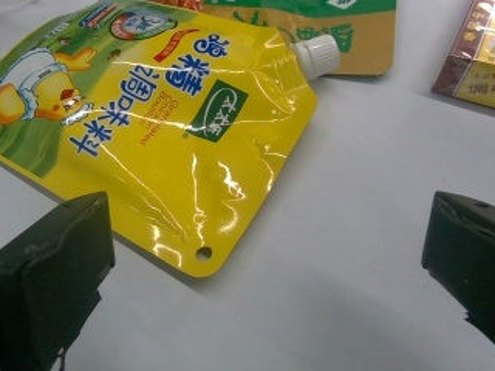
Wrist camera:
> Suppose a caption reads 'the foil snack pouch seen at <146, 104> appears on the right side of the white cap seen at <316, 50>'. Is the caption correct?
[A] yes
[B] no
B
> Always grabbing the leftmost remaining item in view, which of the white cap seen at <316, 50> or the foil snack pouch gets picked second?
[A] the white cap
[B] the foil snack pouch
A
